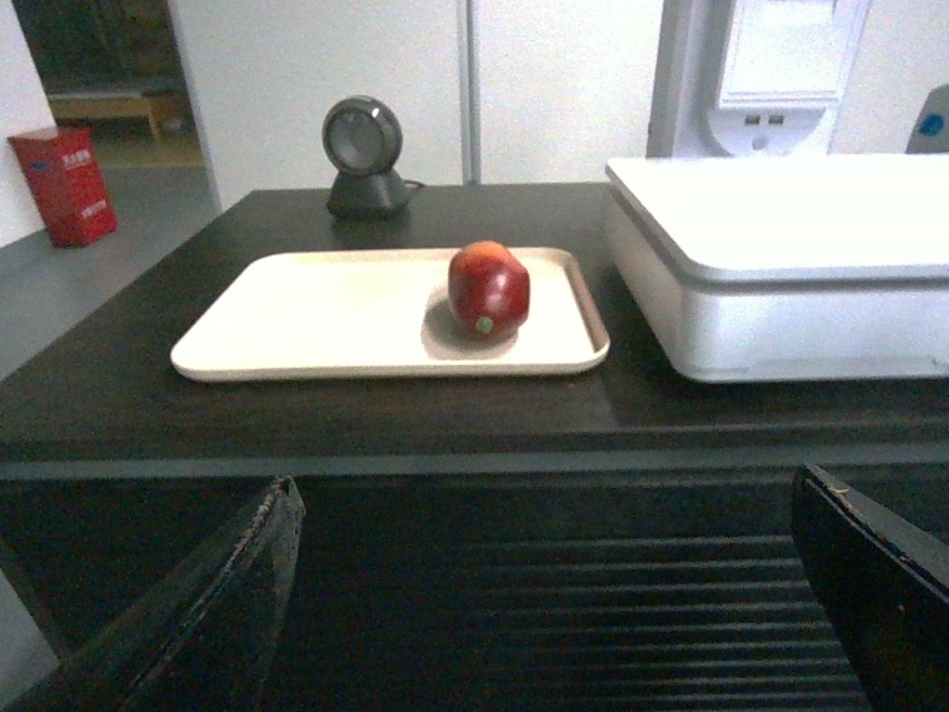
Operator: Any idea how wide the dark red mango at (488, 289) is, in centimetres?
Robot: It's about 5.7 centimetres across.
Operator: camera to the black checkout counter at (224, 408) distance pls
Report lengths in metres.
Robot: The camera is 0.373 metres from the black checkout counter at (224, 408).
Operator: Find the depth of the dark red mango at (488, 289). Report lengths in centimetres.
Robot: Around 40.5 centimetres.
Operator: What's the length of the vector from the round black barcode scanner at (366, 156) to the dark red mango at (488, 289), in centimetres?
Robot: Approximately 38.4 centimetres.
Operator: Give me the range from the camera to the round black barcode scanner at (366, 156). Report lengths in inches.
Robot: The depth is 27.6 inches.
